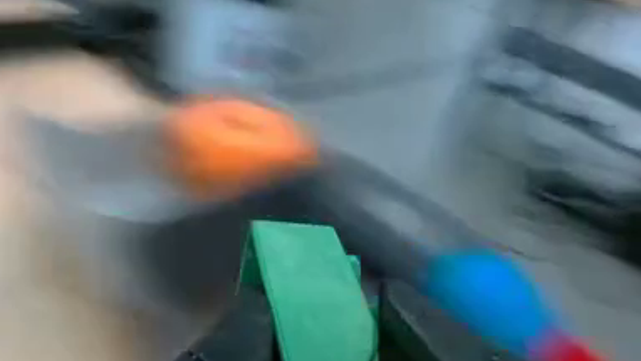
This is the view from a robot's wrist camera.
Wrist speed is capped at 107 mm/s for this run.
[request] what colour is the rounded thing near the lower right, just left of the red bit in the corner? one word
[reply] Blue
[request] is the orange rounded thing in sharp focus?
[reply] No, it's badly blurred.
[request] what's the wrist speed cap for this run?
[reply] 107 mm/s
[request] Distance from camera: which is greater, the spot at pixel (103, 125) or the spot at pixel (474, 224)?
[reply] the spot at pixel (474, 224)
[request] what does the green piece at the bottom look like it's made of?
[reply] Plastic, by the look of it
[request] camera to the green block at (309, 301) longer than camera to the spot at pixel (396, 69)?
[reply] no
